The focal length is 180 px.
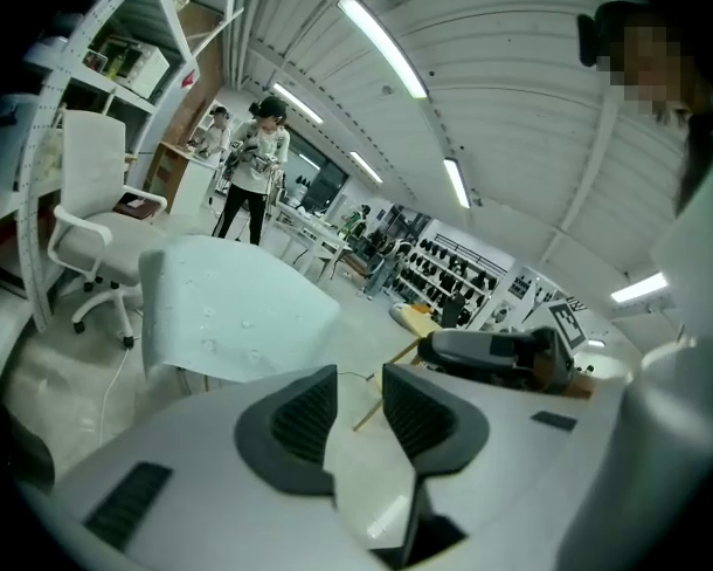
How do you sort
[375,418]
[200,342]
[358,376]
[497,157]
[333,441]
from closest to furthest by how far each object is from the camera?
[200,342], [333,441], [375,418], [358,376], [497,157]

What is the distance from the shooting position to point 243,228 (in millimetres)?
2587

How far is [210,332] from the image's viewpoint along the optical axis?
25.7 cm

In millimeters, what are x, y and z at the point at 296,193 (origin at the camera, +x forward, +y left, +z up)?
(4678, 1779, 2701)

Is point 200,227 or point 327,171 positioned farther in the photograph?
point 327,171

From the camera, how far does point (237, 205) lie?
4.211ft

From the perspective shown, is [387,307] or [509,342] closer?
[509,342]

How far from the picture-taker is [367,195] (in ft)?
15.96

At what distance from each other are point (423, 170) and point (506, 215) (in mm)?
1921

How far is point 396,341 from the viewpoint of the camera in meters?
2.46

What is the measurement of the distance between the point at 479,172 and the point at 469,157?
1.073 feet

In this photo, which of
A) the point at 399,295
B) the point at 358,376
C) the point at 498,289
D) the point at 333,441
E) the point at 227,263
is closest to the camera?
the point at 227,263

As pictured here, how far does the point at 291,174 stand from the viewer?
4.45 m

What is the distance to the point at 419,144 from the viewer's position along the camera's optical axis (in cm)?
249.9

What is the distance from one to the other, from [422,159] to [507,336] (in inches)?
153.76

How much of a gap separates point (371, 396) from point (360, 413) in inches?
8.64

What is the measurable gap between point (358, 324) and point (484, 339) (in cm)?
218.3

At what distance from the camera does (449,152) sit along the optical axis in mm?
2154

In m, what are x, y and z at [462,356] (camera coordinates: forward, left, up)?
(0.128, -0.087, -0.059)

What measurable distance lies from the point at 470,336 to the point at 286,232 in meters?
2.04

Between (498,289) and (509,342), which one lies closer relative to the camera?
(509,342)

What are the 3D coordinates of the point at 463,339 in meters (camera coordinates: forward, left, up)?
(0.135, -0.091, -0.047)

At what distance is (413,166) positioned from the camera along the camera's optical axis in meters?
3.33
